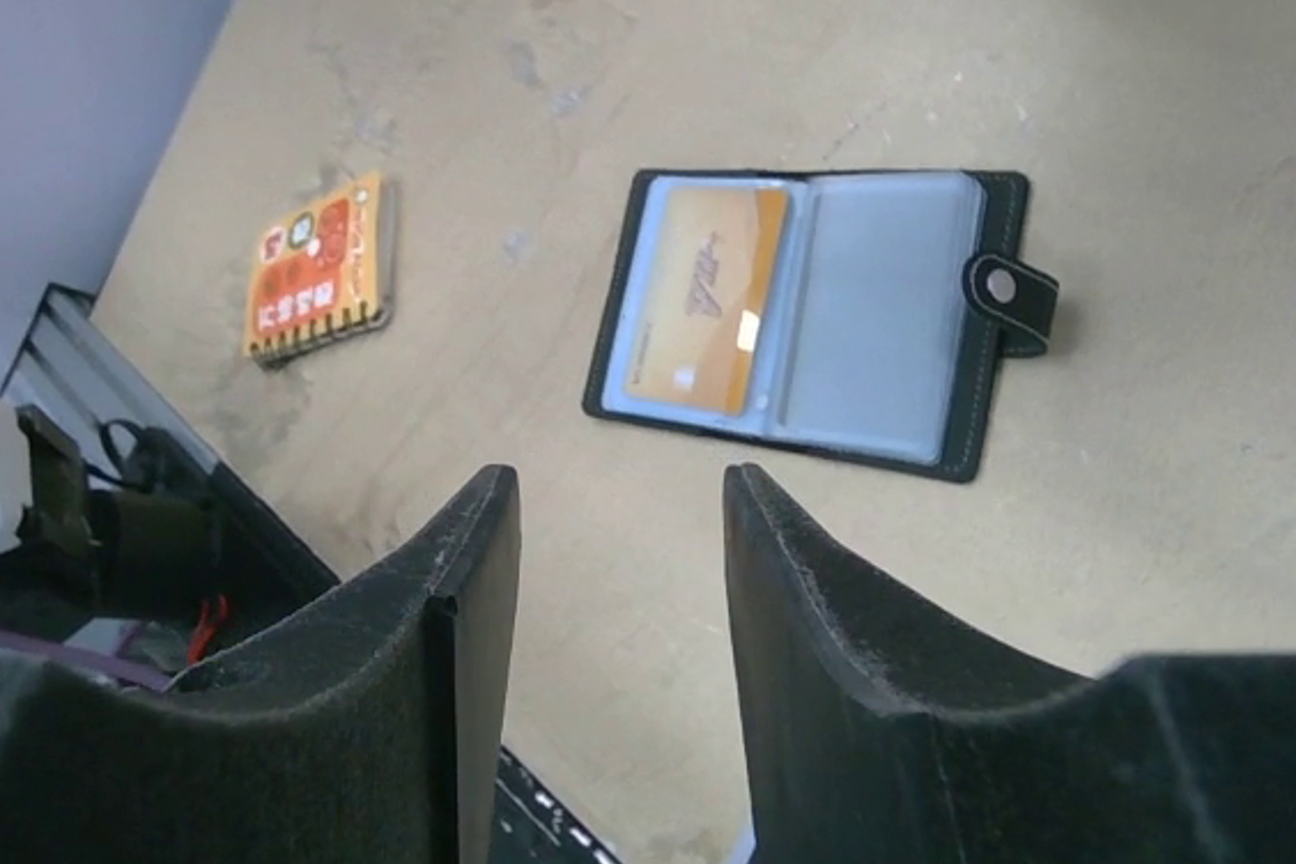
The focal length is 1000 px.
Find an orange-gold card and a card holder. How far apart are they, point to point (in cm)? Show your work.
Orange-gold card: at (715, 251), depth: about 38.1 cm
Card holder: at (823, 302), depth: about 35.0 cm
Difference across the image: about 4.1 cm
Depth difference = 38.1 - 35.0 = 3.1 cm
Distance = sqrt(difference across the image^2 + depth difference^2) = sqrt(4.1^2 + 3.1^2) = 5.1 cm
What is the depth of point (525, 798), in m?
0.390
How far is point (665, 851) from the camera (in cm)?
35.2
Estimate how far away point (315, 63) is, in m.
0.579
